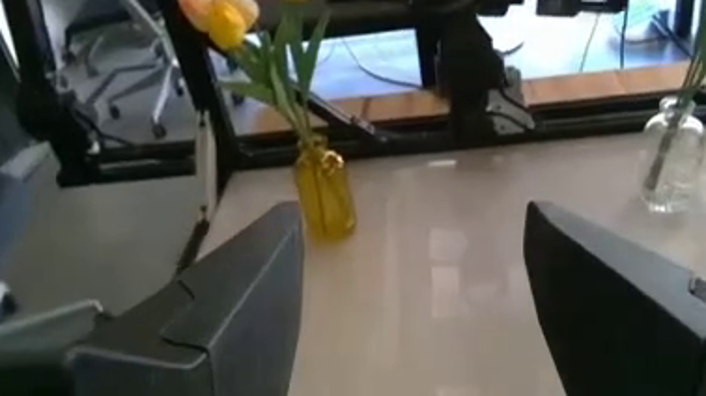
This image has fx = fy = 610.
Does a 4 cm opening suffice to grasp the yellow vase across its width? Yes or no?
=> no
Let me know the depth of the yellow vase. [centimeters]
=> 69.6 cm
